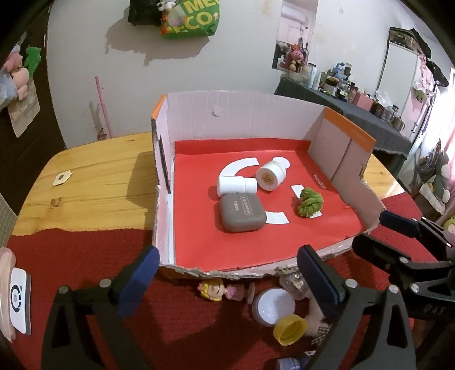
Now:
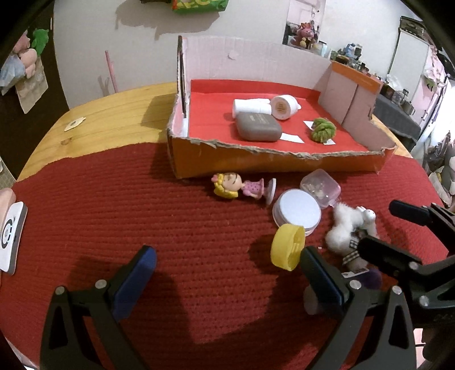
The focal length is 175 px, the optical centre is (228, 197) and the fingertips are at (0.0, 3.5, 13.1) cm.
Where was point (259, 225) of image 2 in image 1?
[240, 321]
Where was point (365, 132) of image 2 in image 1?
[355, 193]
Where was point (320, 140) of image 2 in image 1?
[305, 215]
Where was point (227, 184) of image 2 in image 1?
[211, 293]
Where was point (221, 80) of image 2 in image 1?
[206, 140]
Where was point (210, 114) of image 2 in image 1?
[195, 190]
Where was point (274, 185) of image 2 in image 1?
[254, 288]
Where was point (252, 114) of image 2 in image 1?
[236, 199]
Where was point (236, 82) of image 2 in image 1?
[222, 141]
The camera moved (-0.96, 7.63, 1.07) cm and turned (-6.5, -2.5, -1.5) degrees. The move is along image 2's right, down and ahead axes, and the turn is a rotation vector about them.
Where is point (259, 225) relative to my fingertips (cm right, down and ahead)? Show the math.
In image 1: (240, 321)
Lens distortion: too large to triangulate
Depth by eye ≈ 13.0 cm
Right of the camera = (x − centre x) × depth / focal length = (259 − 228) × 13.0 / 175 = 2.3 cm
Down from the camera = (y − centre y) × depth / focal length = (225 − 197) × 13.0 / 175 = 2.1 cm
Offset = (right, down, depth) − fingertips = (2.3, 2.1, 13.0) − (0.0, 3.5, 13.1) = (2.3, -1.4, -0.1) cm
Would the fingertips close on that exact spot? maybe
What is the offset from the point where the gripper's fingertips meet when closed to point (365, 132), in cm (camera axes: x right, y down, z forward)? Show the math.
In image 1: (355, 193)
Lens distortion: too large to triangulate
Depth by eye ≈ 20.2 cm
Right of the camera ≈ 22.0 cm
Down from the camera ≈ -10.4 cm
Offset = (right, down, depth) − fingertips = (22.0, -10.4, 20.2) − (0.0, 3.5, 13.1) = (22.0, -13.9, 7.1) cm
Would the fingertips close on that exact spot? no
